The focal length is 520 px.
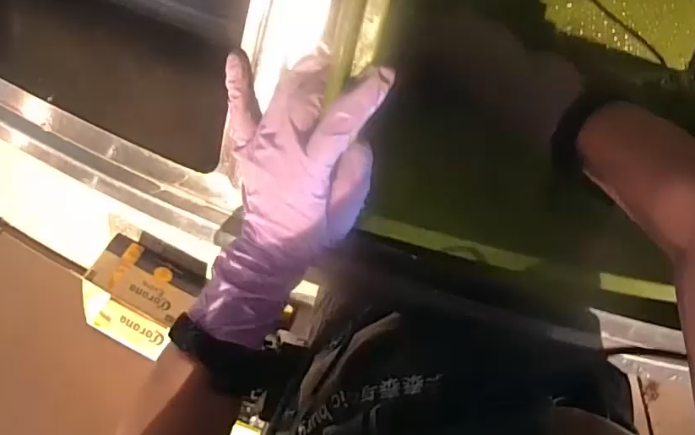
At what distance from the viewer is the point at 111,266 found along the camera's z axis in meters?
1.50

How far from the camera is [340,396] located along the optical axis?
0.38 metres

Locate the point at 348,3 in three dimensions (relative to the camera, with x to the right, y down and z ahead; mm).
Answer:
(-2, -113, 261)

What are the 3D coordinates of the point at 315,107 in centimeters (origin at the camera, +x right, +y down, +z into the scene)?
(-2.0, -6.5, 30.7)

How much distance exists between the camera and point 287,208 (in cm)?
33.8

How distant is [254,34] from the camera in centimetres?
31.8

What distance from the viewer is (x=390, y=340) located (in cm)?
41.3

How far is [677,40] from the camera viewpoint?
46.3 centimetres

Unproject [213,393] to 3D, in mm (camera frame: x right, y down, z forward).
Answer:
(-93, 118, 327)

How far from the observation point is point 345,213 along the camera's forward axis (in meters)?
0.34

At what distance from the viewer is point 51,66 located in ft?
1.71

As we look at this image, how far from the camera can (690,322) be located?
9.05 inches
